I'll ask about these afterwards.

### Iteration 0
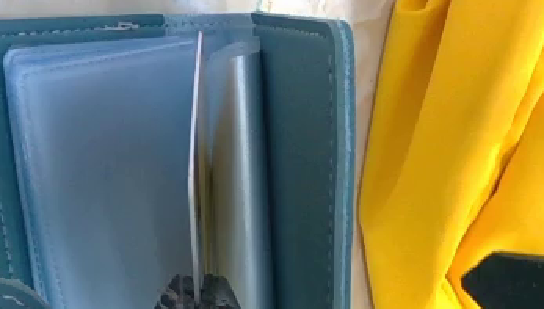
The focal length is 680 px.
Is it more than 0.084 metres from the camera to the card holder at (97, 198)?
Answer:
yep
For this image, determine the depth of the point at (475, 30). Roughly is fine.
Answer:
0.24 metres

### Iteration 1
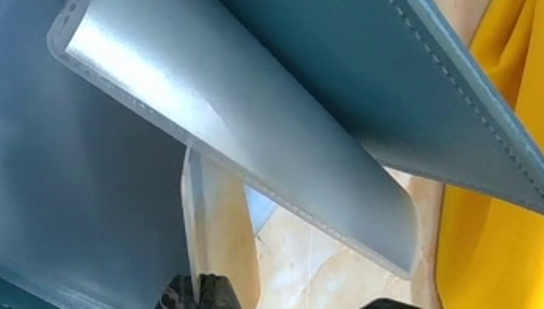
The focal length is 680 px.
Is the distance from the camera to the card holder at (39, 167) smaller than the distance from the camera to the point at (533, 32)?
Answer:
yep
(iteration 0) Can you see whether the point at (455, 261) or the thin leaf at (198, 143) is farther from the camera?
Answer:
the point at (455, 261)
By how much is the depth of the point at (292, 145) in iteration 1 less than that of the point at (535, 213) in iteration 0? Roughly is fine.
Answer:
0.12 metres

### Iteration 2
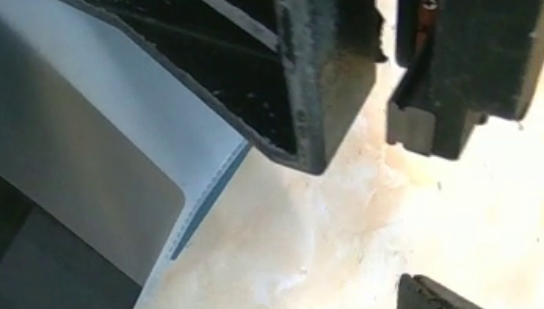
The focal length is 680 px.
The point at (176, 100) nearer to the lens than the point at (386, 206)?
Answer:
yep
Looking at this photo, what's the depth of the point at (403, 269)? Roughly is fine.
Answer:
0.21 metres
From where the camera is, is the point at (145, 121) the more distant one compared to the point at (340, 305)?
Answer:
nope

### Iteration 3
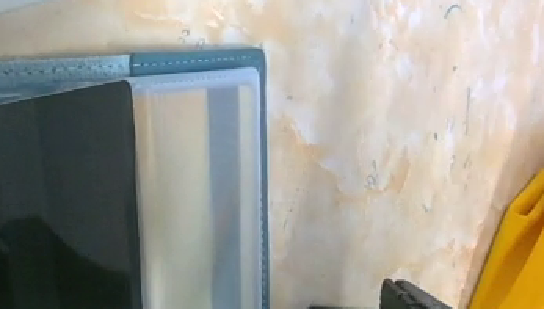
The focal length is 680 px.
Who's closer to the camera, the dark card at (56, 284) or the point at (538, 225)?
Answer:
the dark card at (56, 284)
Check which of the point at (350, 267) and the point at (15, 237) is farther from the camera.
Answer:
the point at (350, 267)
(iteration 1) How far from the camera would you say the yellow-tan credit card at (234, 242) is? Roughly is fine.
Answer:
0.16 metres
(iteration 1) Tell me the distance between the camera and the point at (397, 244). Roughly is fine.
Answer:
0.16 metres
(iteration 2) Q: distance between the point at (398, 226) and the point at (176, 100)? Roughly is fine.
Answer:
0.08 metres
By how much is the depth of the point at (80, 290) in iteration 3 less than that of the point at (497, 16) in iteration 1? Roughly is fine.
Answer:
0.12 metres
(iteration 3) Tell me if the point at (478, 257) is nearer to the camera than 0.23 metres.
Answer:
nope
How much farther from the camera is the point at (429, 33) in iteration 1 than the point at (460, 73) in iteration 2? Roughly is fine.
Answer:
0.02 metres
